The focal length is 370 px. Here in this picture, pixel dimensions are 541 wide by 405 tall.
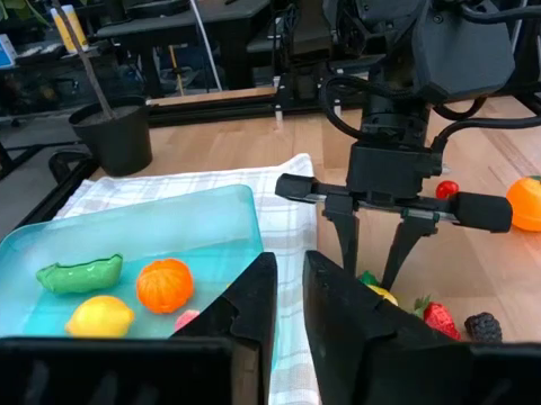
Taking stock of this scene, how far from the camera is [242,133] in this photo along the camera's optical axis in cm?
65.3

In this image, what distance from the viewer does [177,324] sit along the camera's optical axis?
306 mm

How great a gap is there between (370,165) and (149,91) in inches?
89.55

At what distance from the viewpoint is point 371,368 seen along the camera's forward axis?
56mm

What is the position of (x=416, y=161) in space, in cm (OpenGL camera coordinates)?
(10.5, 3.0, -26.6)

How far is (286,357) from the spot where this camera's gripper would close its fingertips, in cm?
20.3

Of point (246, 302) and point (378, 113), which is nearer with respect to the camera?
point (246, 302)

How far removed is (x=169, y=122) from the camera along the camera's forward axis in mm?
732

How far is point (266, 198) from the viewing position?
1.547 ft

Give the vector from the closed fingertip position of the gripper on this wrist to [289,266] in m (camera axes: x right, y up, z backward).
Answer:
(0.012, -0.044, -0.259)

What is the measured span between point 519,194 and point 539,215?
2.6 centimetres

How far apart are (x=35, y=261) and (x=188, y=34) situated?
2.525 ft

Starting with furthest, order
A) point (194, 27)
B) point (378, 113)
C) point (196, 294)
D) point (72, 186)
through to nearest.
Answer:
point (194, 27)
point (72, 186)
point (196, 294)
point (378, 113)

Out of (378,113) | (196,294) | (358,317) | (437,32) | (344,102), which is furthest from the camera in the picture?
(344,102)

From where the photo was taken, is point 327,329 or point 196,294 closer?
point 327,329

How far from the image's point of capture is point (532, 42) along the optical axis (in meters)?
0.59

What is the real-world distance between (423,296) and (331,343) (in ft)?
0.92

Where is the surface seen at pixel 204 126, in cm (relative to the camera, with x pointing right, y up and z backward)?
(-12.9, 14.7, -70.5)

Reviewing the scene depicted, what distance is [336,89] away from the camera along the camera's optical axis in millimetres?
673

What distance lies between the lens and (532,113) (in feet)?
1.90

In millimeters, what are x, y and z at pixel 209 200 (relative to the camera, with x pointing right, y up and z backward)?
(-66, 2, -385)

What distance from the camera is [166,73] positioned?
2424 millimetres

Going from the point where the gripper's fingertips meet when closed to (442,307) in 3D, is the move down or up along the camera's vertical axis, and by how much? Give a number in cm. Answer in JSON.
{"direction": "down", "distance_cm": 6.1}

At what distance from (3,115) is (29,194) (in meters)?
1.75

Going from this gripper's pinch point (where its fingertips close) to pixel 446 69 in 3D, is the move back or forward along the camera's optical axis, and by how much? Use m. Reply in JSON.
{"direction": "forward", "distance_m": 0.116}

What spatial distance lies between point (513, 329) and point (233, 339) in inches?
12.34
